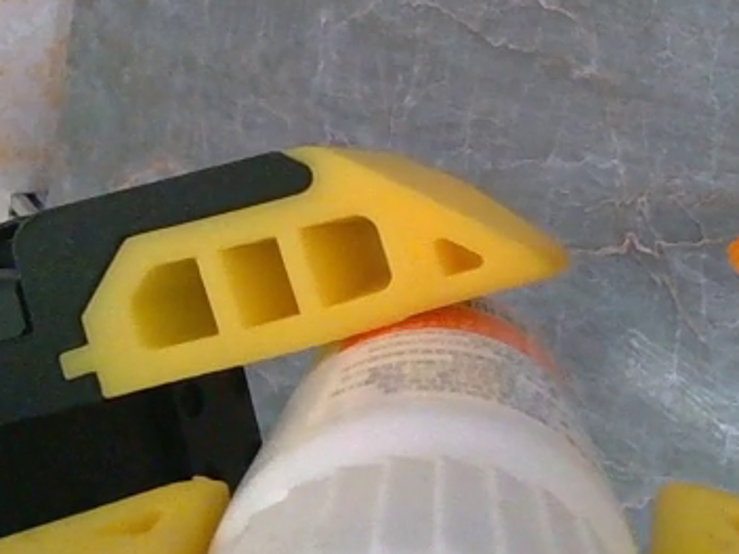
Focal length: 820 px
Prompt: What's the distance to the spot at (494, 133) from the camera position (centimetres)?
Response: 34.0 cm

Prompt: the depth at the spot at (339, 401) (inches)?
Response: 3.4 in

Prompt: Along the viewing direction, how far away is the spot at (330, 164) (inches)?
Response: 4.3 in

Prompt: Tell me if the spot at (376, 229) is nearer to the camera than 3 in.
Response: no

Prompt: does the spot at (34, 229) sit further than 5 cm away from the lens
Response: yes

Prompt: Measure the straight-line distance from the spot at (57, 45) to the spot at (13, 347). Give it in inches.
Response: 23.6 in

